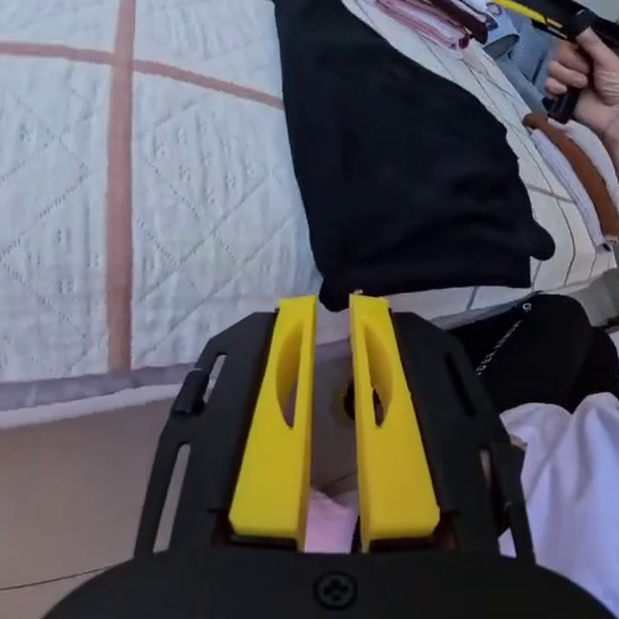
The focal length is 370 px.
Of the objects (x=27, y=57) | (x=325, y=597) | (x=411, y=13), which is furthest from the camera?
(x=411, y=13)

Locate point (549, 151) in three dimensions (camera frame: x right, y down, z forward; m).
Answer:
(0.573, -0.378, 0.730)

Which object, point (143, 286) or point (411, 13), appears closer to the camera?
point (143, 286)

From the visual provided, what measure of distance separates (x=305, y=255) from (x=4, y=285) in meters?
0.172

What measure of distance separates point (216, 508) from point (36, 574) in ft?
2.430

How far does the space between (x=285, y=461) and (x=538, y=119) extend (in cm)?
100.6

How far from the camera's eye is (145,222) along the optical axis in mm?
174

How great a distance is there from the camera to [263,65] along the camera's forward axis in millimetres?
252

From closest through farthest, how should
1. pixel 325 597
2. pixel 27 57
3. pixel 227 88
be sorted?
pixel 325 597 < pixel 27 57 < pixel 227 88

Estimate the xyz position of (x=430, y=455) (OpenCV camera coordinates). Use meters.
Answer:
(0.025, 0.031, 0.072)

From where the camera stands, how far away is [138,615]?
0.042 meters

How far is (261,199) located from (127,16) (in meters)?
0.174

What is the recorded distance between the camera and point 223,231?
20.1 cm

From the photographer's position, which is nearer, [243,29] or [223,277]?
[223,277]

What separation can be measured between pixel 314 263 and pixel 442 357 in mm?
157

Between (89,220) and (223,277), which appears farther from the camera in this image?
(223,277)

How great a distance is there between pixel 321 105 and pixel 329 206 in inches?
3.39

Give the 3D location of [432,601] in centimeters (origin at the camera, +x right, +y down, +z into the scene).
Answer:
(1.8, 4.4, 4.4)

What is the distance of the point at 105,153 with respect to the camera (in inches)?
6.46

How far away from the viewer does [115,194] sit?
0.166 meters

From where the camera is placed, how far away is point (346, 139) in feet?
0.833

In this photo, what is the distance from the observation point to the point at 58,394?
188 mm

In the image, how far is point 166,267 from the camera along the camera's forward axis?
184 millimetres
